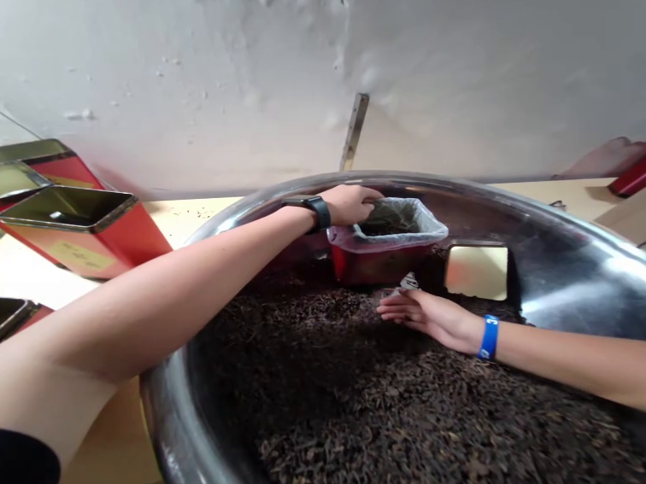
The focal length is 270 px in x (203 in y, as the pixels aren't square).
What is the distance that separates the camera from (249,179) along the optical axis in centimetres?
66.4

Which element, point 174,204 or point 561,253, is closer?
point 561,253

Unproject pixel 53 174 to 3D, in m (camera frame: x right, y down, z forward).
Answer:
(-0.479, -0.161, 0.466)

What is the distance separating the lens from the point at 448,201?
0.52 meters

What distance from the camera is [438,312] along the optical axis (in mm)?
337

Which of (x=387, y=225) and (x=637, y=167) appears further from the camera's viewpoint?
(x=637, y=167)

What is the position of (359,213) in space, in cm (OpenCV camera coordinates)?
(4.5, -4.9, 33.6)

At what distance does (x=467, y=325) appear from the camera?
308 millimetres

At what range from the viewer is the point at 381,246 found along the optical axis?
1.141 feet

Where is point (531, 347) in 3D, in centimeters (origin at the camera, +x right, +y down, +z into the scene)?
(20.6, 13.7, 27.1)

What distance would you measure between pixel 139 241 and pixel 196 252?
10.21 inches

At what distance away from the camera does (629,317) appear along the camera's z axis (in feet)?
1.12

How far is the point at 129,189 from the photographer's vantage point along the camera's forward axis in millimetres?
616

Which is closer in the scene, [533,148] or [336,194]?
[336,194]

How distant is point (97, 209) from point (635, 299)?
79.6 centimetres

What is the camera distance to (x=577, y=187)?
35.74 inches

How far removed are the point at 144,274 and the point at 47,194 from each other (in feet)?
1.11

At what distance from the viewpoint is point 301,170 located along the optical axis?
2.217 ft

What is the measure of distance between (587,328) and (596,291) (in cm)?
7.1

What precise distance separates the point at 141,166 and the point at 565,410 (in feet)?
2.75

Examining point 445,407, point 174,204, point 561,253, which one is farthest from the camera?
point 174,204

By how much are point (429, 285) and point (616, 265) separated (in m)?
0.24

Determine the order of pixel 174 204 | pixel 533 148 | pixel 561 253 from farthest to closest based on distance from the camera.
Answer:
pixel 533 148, pixel 174 204, pixel 561 253
